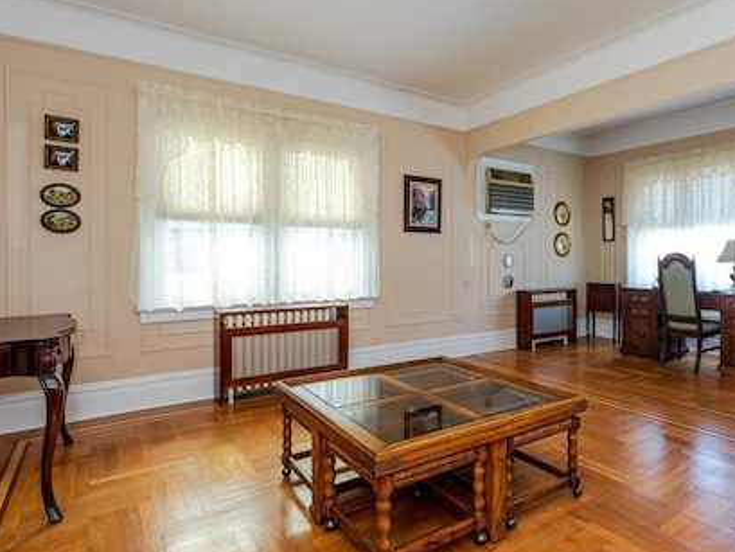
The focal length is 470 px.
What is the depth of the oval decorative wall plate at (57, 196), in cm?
330.3
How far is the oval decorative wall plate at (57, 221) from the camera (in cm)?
329.5
